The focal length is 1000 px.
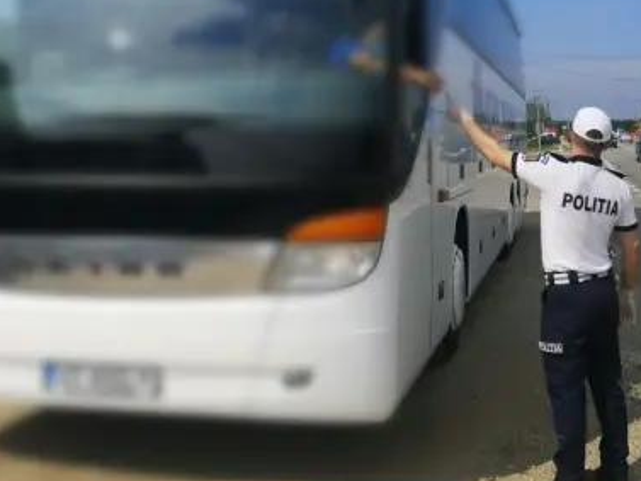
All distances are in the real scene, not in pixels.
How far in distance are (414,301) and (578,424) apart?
93cm

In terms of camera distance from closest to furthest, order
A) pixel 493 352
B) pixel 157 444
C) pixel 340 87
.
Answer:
pixel 340 87
pixel 157 444
pixel 493 352

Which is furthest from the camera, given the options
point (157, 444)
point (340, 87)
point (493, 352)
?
point (493, 352)

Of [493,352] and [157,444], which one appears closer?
[157,444]

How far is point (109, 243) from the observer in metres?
4.11

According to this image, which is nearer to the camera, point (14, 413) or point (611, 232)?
point (611, 232)

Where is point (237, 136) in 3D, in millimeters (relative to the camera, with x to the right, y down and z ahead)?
(-325, -408, 3982)

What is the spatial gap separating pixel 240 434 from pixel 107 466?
745 millimetres

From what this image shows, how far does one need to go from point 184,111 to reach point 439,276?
1955 millimetres

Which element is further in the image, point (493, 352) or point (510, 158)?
point (493, 352)

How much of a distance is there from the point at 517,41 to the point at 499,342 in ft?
22.9

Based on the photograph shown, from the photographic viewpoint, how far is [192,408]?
4138 millimetres

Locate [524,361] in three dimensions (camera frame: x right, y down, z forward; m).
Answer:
(1.39, 0.83, 6.75)

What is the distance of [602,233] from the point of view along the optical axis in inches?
163

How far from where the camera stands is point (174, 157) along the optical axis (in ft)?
13.2

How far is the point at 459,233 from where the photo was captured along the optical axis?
6557 millimetres

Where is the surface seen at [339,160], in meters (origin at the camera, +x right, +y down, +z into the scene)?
(0.07, -0.31, 3.96)

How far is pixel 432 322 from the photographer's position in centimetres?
519

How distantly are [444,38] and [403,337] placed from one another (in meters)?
2.05

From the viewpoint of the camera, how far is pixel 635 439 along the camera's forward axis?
513 cm

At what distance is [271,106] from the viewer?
4.01m

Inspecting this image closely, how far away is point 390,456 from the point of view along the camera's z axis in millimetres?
4895

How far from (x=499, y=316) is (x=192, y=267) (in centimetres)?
481
